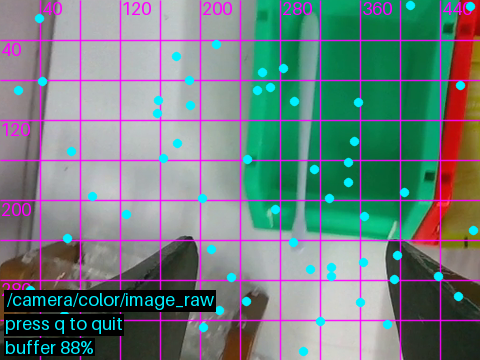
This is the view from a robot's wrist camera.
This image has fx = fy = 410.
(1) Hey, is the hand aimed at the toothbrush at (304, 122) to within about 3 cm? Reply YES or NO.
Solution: NO
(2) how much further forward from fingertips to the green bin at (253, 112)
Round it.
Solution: ~13 cm
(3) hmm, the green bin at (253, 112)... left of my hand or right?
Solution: left
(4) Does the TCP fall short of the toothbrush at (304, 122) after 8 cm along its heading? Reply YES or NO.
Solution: YES
